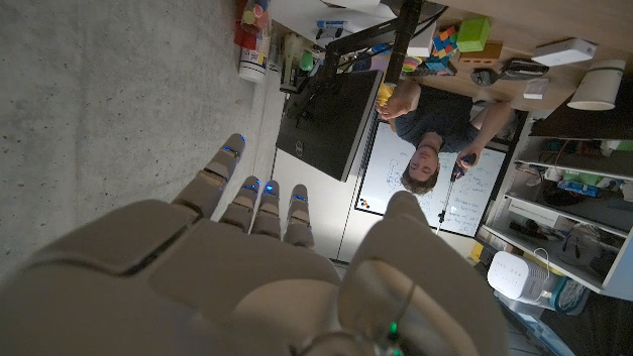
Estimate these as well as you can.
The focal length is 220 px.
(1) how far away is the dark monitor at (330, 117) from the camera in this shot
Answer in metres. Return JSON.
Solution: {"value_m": 0.887}
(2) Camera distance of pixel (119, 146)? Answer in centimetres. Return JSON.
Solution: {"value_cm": 43.4}
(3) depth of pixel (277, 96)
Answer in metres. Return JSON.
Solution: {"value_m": 1.848}
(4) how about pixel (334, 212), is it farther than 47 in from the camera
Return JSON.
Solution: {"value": true}
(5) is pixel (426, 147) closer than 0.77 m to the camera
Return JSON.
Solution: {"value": false}
